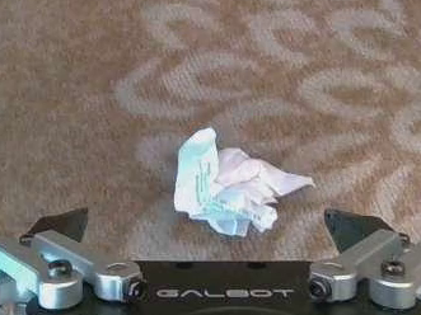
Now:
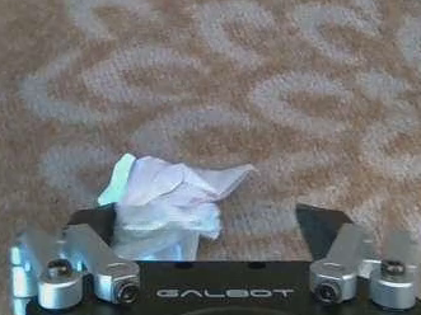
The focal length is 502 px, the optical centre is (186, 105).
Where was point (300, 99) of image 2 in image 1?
[340, 91]
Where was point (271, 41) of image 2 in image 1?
[314, 43]
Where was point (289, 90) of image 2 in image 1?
[330, 84]
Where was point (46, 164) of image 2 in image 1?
[141, 151]
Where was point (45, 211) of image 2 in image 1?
[144, 188]
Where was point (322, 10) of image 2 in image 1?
[356, 15]
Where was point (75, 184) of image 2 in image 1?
[165, 166]
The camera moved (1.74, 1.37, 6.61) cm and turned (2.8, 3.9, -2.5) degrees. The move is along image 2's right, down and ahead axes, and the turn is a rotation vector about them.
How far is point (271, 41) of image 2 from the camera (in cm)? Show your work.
Same point in image 1: (314, 43)
Lens distortion: small
Corrected for the turn = (314, 43) rotated by (-2.8, -3.9, 2.5) degrees = (280, 73)
Disparity in y = 73 - 41 = 32 px
Pixels from centre = 73 - 105 = -32 px
Depth = (focal length * move down - pixels from centre * move ahead) / disparity = (502 * 1.37 - (-32) * 6.61) / 32 = (687.74 - (-211.52)) / 32 = 899.26 / 32 = 28.1 cm
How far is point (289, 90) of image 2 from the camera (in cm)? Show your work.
Same point in image 1: (330, 84)
Lens distortion: small
Corrected for the turn = (330, 84) rotated by (-2.8, -3.9, 2.5) degrees = (294, 114)
Disparity in y = 114 - 90 = 24 px
Pixels from centre = 114 - 105 = 9 px
Depth = (focal length * move down - pixels from centre * move ahead) / disparity = (502 * 1.37 - 9 * 6.61) / 24 = (687.74 - 59.49) / 24 = 628.25 / 24 = 26.2 cm
